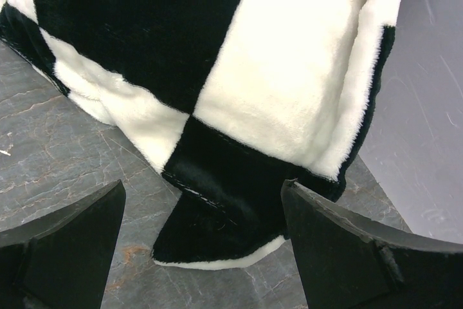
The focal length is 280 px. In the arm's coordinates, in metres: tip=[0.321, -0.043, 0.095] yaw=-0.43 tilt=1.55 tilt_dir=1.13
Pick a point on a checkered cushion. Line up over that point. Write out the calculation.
Checkered cushion: pixel (224, 77)
Spot straight below the gripper: (185, 235)
Gap right in the picture ≈ 0.010 m
Gap up in the picture ≈ 0.072 m
Picture right, in the arm's axes = (cos(yaw), sin(yaw)) = (cos(-0.43), sin(-0.43)) = (0.909, -0.417)
Picture up, in the arm's axes = (-sin(yaw), cos(yaw)) = (0.417, 0.909)
Move = gap right · picture right + gap up · picture up = 0.010 · (0.909, -0.417) + 0.072 · (0.417, 0.909) = (0.039, 0.061) m
Goal = tip + move = (0.321, -0.043) + (0.039, 0.061) = (0.360, 0.018) m
Length of the move = √(0.039² + 0.061²) = 0.072 m
Lined up before the move (within 0.02 m)? 0.072 ≥ 0.02, so no
